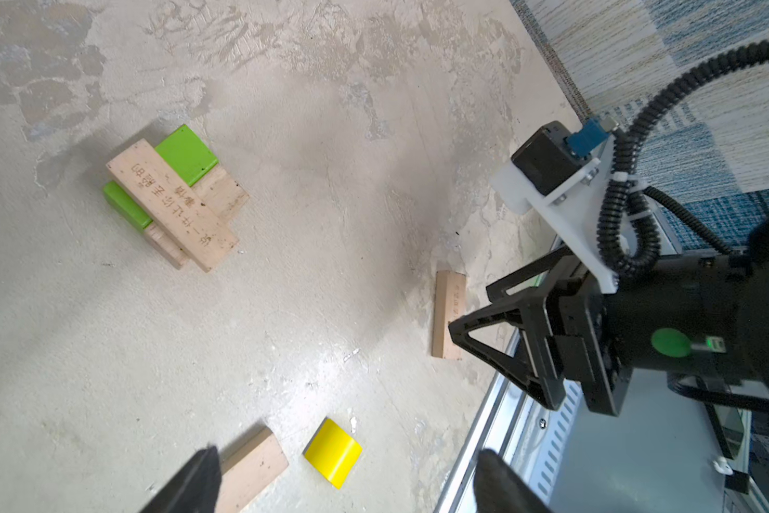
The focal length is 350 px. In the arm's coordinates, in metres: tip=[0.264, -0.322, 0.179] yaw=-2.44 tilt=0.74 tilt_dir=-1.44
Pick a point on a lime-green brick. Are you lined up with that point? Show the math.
Lime-green brick: pixel (186, 152)
Spot straight below the gripper: (234, 345)
Gap right in the image ≈ -0.038 m
Gap up in the image ≈ 0.116 m
Image right, in the arm's axes = (cos(yaw), sin(yaw)) = (cos(-2.44), sin(-2.44)) = (-0.764, -0.645)
Image up, in the arm's axes = (-sin(yaw), cos(yaw)) = (0.645, -0.764)
Move = gap right × image right + gap up × image up = -0.038 × (-0.764, -0.645) + 0.116 × (0.645, -0.764) = (0.104, -0.064) m
Goal = tip + move = (0.264, -0.322) + (0.104, -0.064) = (0.368, -0.386) m
Distance to move = √(0.104² + (-0.064)²) = 0.122 m
Lined up (within 0.02 m)? 0.122 ≥ 0.02, so no
